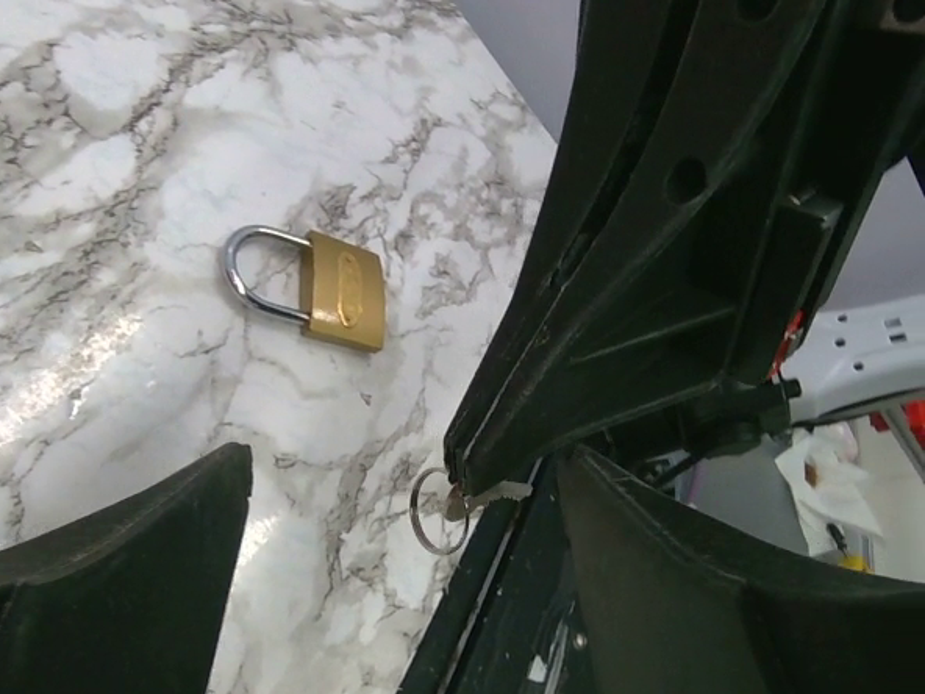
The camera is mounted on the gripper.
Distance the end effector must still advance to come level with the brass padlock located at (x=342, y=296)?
18.7 centimetres.

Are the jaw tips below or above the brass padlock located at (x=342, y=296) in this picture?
Below.

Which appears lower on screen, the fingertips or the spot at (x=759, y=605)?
The spot at (x=759, y=605).

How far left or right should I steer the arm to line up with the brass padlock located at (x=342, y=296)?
Left 4.4 centimetres.

